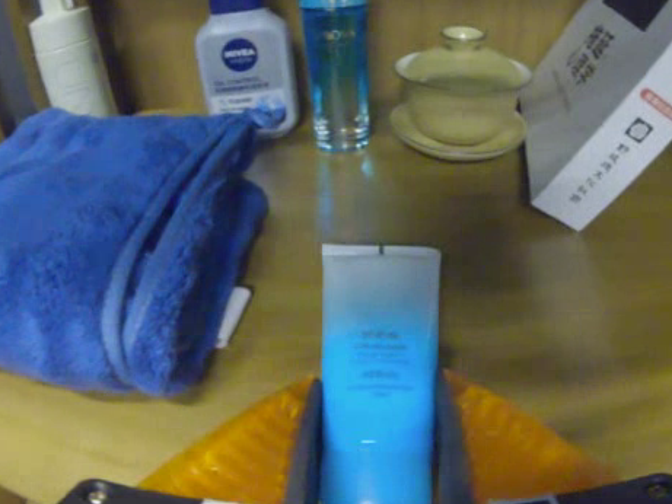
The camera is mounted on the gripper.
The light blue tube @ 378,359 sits 13.2 centimetres from the camera.
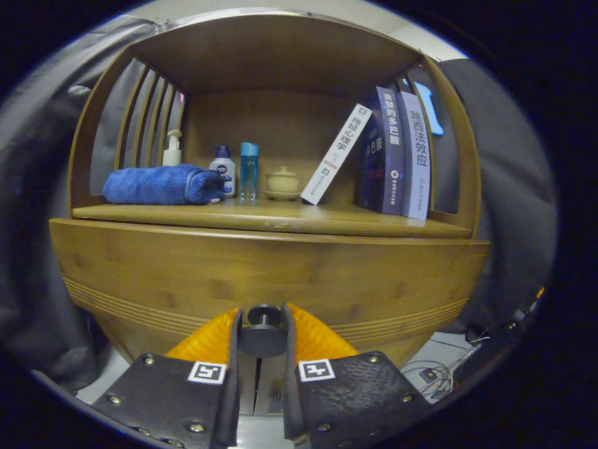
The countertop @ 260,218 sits 17.0 centimetres from the camera.
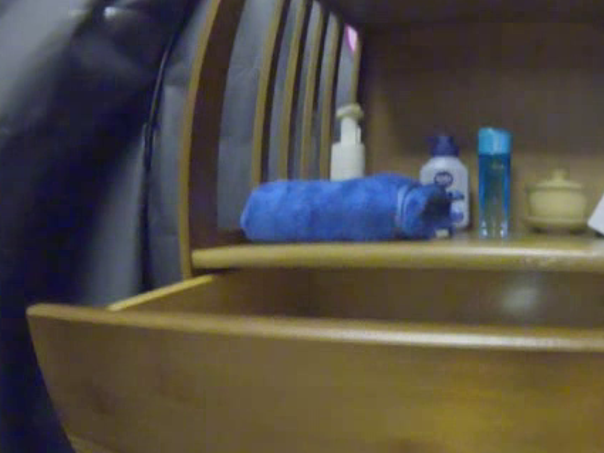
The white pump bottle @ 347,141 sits 60.1 centimetres from the camera.
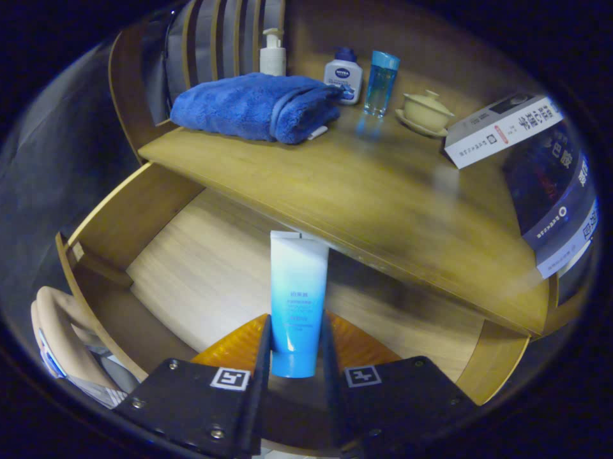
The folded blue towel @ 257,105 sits 14.2 centimetres from the camera.
